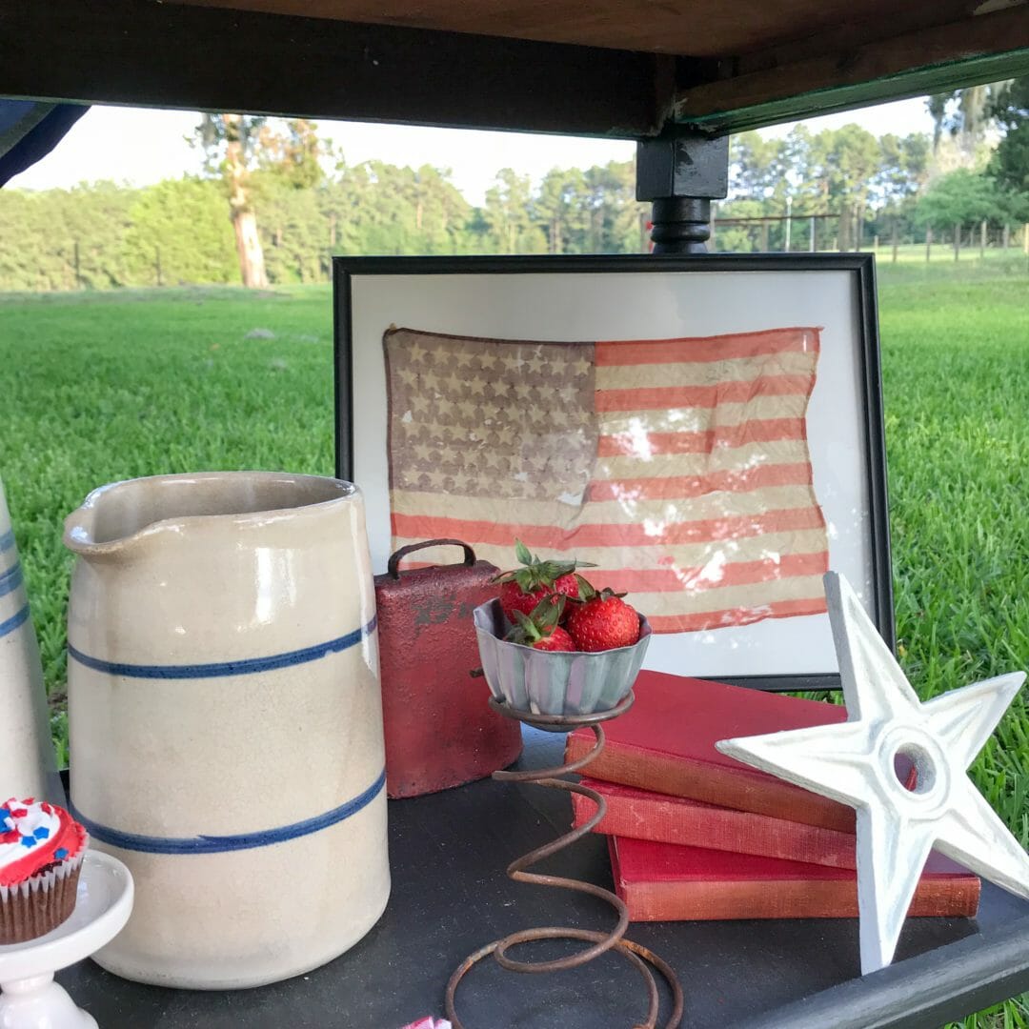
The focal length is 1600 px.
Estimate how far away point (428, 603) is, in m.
0.957
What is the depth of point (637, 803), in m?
0.856
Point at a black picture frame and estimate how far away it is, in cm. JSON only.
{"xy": [666, 266], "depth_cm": 112.7}
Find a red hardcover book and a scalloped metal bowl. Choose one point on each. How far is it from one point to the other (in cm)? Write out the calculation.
Red hardcover book: pixel (763, 886), depth: about 83.6 cm
Scalloped metal bowl: pixel (554, 670), depth: about 76.2 cm
Difference across the image: about 16.3 cm
Depth difference = 83.6 - 76.2 = 7.4 cm
Distance = sqrt(difference across the image^2 + depth difference^2) = sqrt(16.3^2 + 7.4^2) = 17.9 cm
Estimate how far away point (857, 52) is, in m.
1.030
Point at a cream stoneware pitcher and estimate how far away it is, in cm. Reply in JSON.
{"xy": [230, 719], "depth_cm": 74.2}
